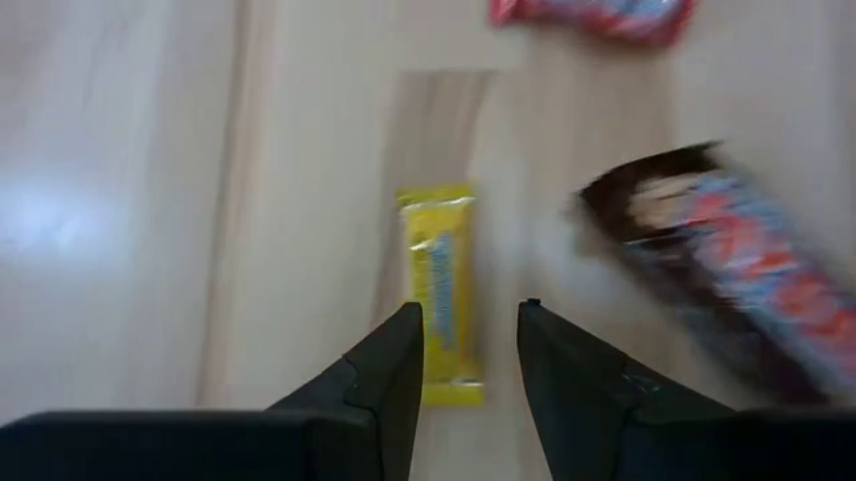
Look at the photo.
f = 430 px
Seen from the wrist camera, the dark brown bar at <722, 269> is offset from the fingertips by 5.8 centimeters right.
